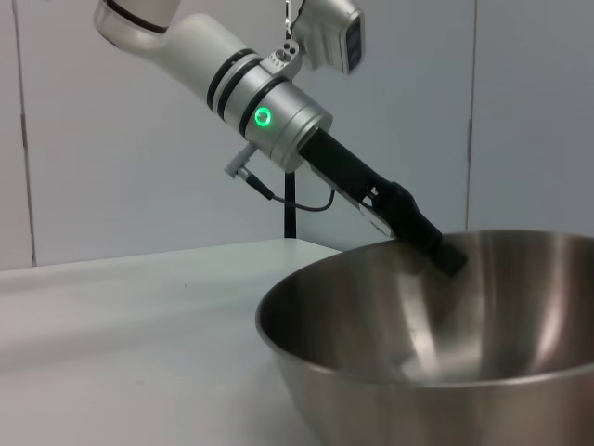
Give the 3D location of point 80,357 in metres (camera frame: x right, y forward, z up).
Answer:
(-0.184, 0.469, -0.110)

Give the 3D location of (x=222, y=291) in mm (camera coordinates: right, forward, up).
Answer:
(-97, 673, -80)

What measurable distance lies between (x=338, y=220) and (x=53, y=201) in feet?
1.382

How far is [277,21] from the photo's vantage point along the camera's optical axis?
3.016 feet

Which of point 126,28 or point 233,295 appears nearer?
point 126,28

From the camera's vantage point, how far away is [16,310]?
59.4 centimetres

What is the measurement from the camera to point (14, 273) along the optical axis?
749mm

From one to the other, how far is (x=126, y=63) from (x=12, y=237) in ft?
0.935

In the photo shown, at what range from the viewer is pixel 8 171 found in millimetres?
745

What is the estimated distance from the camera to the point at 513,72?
0.590 meters

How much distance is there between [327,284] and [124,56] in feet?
1.868

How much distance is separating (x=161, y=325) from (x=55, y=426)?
0.194 m

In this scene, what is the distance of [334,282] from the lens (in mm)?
380

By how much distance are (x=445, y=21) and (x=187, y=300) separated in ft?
1.436

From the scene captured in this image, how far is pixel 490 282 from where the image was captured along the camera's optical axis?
0.371m

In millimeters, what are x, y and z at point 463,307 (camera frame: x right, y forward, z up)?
(106, 375, -55)

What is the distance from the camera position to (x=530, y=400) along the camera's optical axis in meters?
0.207

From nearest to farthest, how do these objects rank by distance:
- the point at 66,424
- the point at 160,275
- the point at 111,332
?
the point at 66,424 → the point at 111,332 → the point at 160,275

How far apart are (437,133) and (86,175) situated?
1.589ft

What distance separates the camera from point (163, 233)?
0.876m

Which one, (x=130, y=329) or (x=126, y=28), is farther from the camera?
(x=130, y=329)

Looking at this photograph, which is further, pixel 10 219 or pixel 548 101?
pixel 10 219

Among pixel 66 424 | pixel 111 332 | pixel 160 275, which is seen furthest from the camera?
pixel 160 275
